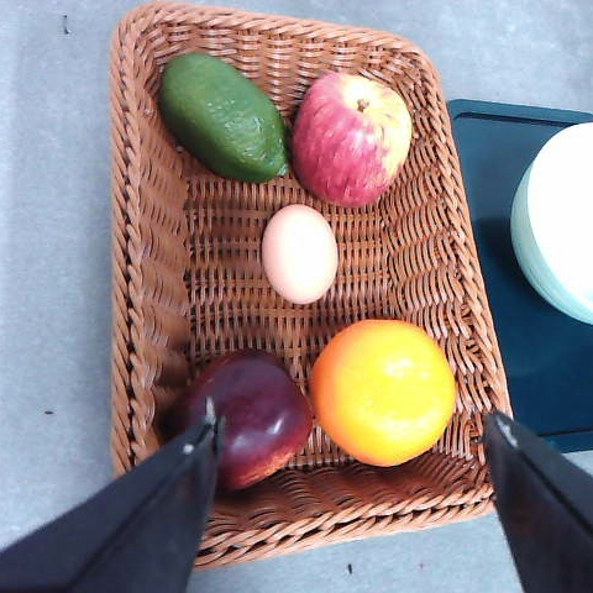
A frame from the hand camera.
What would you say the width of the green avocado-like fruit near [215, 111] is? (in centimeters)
Somewhere near 6 centimeters.
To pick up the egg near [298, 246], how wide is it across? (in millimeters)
42 millimeters
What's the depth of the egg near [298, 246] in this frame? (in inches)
Roughly 12 inches from the viewpoint.
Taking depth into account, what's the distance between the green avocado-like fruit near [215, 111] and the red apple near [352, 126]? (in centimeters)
Looks like 8 centimeters.
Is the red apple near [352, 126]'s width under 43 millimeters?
no
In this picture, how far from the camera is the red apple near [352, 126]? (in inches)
Estimated at 12 inches.
